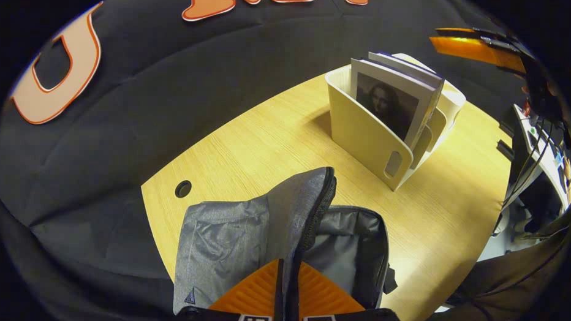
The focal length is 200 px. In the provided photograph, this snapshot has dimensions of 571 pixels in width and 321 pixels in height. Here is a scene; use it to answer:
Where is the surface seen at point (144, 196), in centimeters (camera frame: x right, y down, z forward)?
(-45.5, 11.4, 50.2)

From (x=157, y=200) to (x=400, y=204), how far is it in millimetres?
626

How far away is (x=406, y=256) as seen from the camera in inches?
10.82

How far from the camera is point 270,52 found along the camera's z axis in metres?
0.500

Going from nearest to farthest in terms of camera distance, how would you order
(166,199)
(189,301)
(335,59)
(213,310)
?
(213,310) → (189,301) → (166,199) → (335,59)

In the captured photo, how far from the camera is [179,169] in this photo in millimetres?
528

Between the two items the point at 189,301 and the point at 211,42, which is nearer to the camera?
the point at 189,301

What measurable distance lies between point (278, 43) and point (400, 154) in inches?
18.73

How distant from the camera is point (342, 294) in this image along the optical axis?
0.254 ft

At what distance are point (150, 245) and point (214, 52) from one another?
832 mm

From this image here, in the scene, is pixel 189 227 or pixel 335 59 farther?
pixel 335 59

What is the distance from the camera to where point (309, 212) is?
5.21 inches

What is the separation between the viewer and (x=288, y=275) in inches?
3.88

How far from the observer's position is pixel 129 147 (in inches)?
16.55

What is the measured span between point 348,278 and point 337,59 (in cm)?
81.0

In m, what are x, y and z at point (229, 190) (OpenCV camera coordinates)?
(-0.133, 0.078, 0.445)

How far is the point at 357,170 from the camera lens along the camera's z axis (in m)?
0.422

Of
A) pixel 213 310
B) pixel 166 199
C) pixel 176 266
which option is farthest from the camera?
pixel 166 199

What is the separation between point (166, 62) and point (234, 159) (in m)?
0.342

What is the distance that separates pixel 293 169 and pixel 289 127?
0.166 meters

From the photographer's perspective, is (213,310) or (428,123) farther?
(428,123)

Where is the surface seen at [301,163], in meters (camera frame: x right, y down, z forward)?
(0.037, 0.007, 0.461)

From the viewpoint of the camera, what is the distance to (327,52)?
616mm
